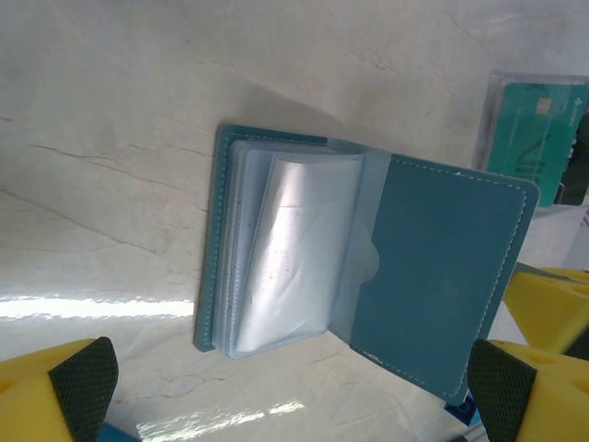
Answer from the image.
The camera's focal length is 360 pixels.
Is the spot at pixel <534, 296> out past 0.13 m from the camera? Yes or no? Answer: Yes
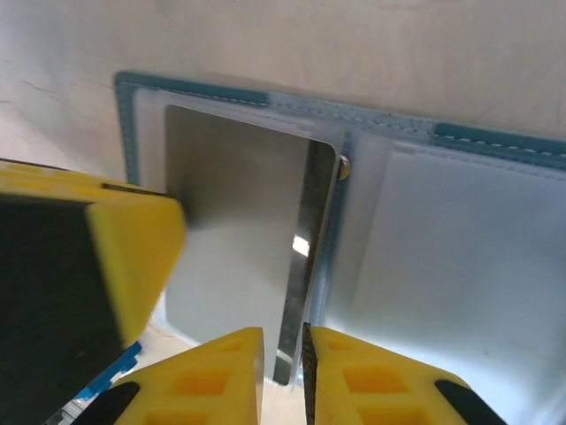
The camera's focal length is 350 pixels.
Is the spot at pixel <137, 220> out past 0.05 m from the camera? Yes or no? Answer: Yes
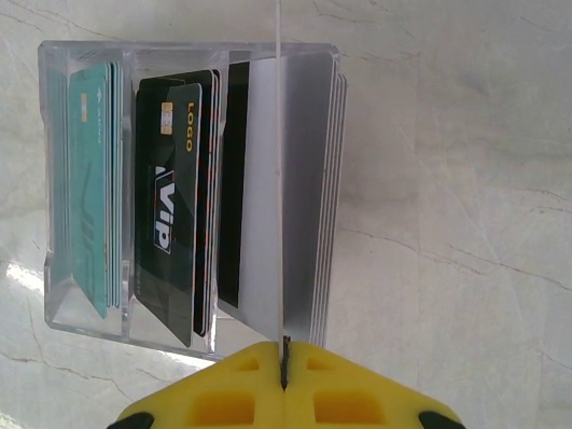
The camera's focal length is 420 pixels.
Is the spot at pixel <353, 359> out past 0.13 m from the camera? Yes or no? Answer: Yes
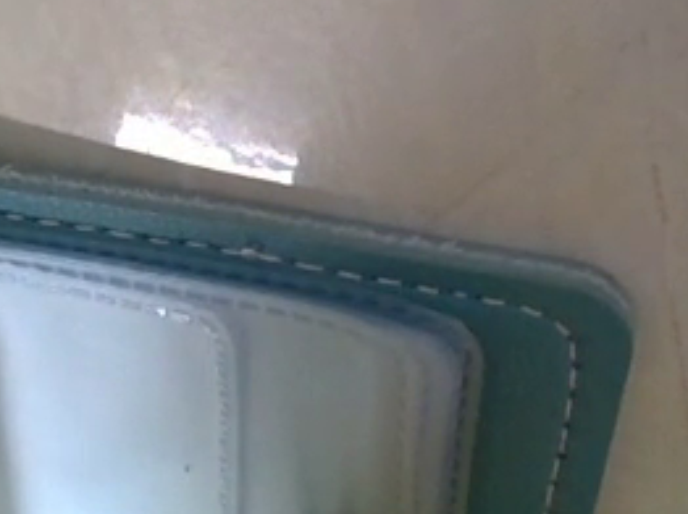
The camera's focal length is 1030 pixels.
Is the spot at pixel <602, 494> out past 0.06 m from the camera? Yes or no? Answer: Yes
